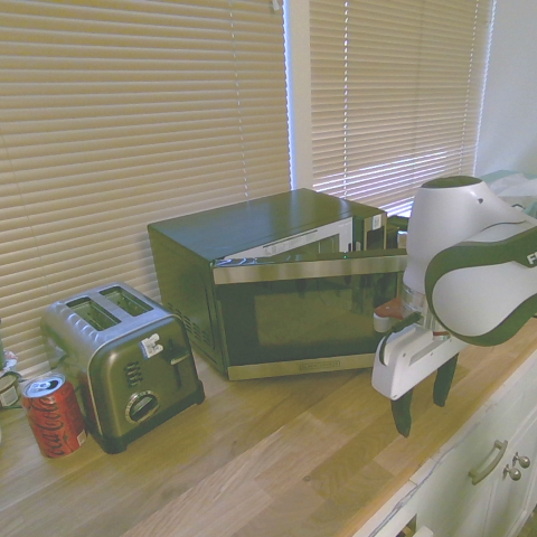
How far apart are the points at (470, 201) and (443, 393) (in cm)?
31.2
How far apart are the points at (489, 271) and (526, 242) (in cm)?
3.8
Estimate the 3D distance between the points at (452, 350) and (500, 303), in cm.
24.2
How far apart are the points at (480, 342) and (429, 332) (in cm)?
13.6
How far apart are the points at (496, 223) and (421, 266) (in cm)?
9.6
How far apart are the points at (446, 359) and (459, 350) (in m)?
0.030
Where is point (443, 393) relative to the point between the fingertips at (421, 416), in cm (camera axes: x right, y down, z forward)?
3.5, -3.1, 1.0
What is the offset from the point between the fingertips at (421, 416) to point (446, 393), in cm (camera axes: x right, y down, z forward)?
4.0, -3.1, 0.9
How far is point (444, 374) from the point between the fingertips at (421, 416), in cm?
7.0
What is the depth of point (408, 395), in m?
0.570
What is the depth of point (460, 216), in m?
0.476
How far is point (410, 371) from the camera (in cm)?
53.7
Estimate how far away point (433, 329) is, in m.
0.533
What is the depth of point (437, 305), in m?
0.412
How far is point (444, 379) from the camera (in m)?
0.643
